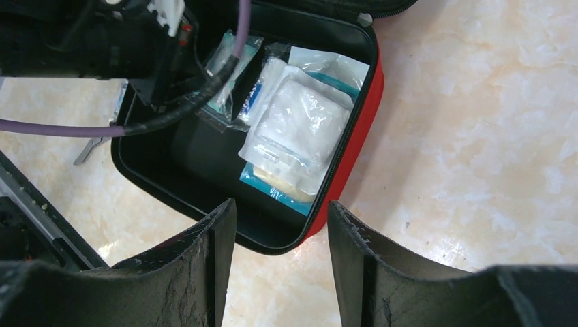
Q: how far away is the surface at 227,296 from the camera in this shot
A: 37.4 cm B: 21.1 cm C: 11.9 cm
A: A
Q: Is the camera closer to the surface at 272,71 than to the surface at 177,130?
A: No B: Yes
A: B
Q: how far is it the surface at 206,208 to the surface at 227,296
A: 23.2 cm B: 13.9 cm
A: B
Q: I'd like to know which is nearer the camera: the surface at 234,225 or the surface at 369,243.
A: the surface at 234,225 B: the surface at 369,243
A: B
